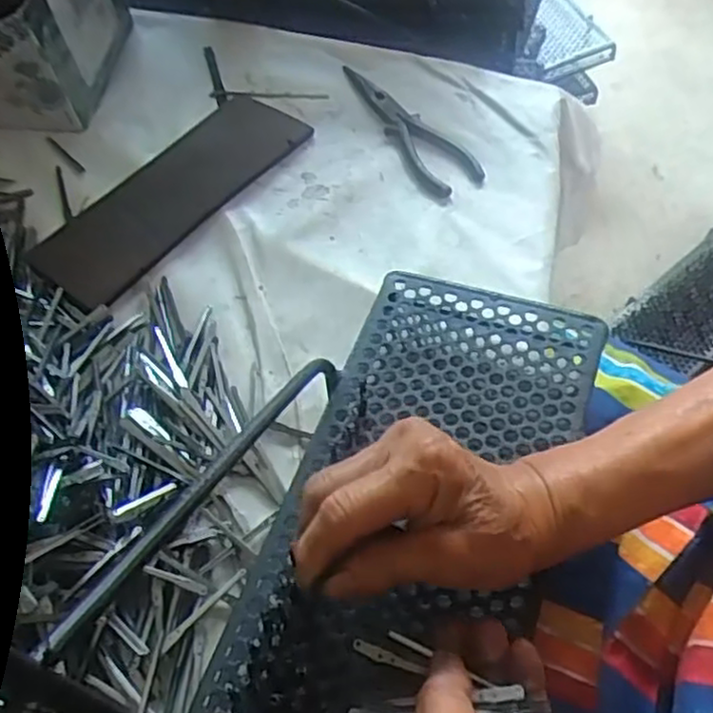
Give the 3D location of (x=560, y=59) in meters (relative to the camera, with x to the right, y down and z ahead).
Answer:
(0.363, -0.528, 1.275)

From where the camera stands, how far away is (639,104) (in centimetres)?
156.0

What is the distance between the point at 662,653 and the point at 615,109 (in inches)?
54.30

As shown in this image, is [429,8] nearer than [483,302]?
No

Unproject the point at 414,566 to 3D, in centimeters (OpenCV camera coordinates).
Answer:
(2.4, 8.8, 30.1)

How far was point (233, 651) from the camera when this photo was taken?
1.163ft

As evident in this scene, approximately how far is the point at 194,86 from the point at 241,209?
18.5 cm

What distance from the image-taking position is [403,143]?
652 millimetres

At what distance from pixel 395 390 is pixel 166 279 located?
0.777 ft

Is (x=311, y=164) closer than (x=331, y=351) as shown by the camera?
No

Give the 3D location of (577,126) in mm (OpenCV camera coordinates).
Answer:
(232, -241, 753)

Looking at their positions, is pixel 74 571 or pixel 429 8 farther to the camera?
pixel 429 8

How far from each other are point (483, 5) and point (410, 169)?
0.253 m

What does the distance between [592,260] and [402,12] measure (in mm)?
608

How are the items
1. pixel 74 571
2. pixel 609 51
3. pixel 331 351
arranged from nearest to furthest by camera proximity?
pixel 74 571
pixel 331 351
pixel 609 51

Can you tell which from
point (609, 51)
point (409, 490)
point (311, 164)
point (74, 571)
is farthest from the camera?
point (609, 51)

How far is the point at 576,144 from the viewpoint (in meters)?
0.760

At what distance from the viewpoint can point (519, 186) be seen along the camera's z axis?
0.609 metres

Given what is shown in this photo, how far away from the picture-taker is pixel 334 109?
2.217ft

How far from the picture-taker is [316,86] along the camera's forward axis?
0.695 m

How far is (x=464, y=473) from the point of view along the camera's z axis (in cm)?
29.8

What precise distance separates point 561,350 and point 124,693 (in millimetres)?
323

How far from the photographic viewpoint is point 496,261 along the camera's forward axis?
22.24 inches
